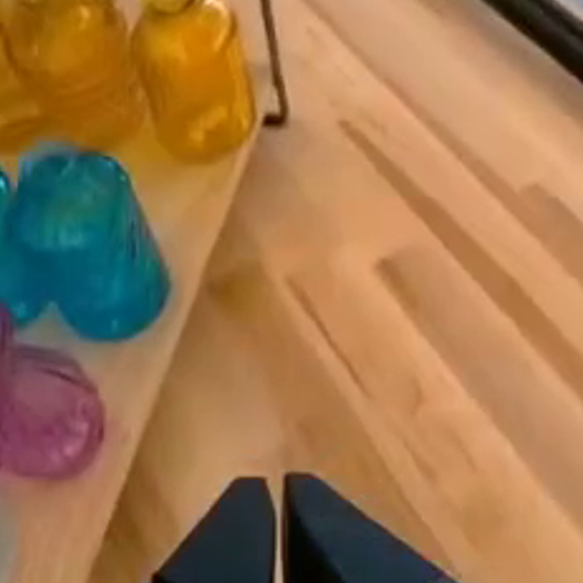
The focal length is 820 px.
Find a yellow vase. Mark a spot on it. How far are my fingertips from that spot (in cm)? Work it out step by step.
Where the fingertips would meet: at (275, 506), depth ~ 10.9 cm
Yellow vase: at (188, 39), depth ~ 43.8 cm
Forward = object depth - fingertip depth = 43.8 - 10.9 = 32.9 cm
Right of the fingertips ~ -1.5 cm
Down from the fingertips ~ -19.4 cm
Total distance = sqrt(forward**2 + right**2 + down**2) = sqrt(32.9**2 + (-1.5)**2 + (-19.4)**2) = 38.2 cm
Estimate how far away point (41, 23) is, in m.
0.442
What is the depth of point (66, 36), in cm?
43.9
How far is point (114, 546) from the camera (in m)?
0.439
